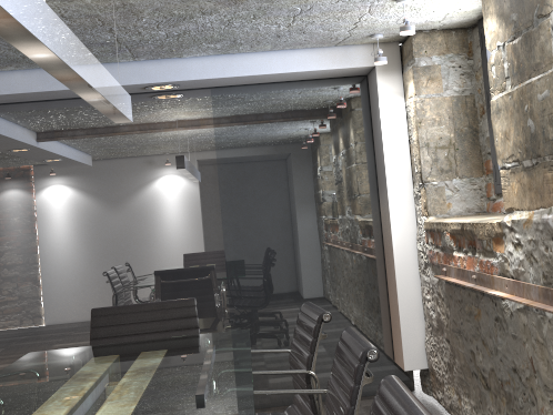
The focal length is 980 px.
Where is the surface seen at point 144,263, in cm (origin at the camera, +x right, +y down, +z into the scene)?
(-81, 34, 618)

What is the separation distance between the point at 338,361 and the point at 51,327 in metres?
3.70

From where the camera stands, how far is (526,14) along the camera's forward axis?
331 centimetres

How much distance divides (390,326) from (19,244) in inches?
92.0

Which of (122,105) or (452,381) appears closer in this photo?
(122,105)

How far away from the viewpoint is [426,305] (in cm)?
566

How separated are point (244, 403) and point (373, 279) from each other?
12.2 feet

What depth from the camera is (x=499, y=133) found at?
3.79 metres

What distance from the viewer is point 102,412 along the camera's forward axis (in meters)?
2.65

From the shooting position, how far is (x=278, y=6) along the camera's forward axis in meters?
4.57

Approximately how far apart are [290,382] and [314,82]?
6.16ft

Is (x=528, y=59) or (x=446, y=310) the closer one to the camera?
(x=528, y=59)

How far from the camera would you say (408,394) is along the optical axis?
1.78m

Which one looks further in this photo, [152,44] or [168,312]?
[152,44]

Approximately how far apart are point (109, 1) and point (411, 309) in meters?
2.66

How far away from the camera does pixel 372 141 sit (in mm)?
6214

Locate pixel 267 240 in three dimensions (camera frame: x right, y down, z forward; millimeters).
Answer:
(-55, 202, 6184)

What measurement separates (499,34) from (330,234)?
106 inches

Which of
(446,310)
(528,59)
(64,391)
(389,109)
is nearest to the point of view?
(64,391)

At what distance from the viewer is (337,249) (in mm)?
6198

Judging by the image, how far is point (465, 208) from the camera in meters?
5.51

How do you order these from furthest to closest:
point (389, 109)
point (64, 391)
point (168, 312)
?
point (389, 109)
point (168, 312)
point (64, 391)

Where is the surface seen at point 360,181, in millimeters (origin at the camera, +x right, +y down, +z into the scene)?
(532, -165, 6209)
